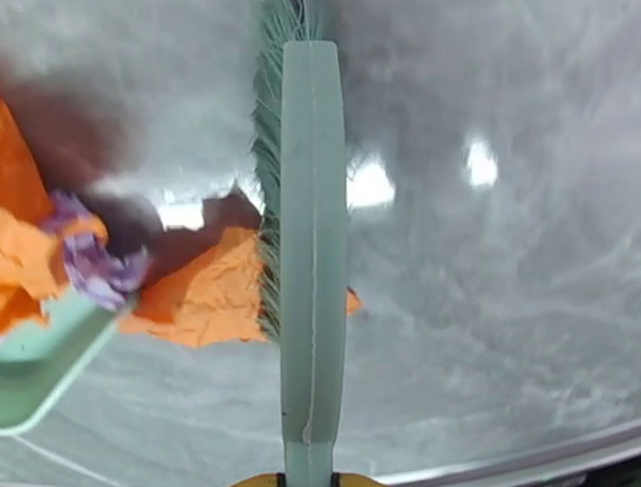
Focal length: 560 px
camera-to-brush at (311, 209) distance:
7.9 cm
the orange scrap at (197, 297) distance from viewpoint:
19.5 cm
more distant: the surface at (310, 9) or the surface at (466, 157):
the surface at (466, 157)
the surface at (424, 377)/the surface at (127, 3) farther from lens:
the surface at (424, 377)
